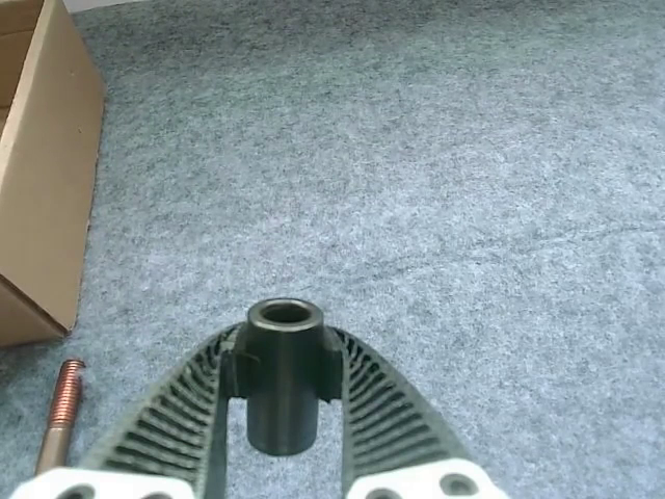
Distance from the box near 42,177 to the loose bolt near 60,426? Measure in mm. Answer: 107
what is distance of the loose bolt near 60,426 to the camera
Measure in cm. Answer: 18.5
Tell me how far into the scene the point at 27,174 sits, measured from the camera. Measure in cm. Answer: 20.0
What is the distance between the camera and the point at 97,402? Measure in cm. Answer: 19.7
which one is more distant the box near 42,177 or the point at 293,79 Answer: point at 293,79
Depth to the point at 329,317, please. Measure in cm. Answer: 21.4
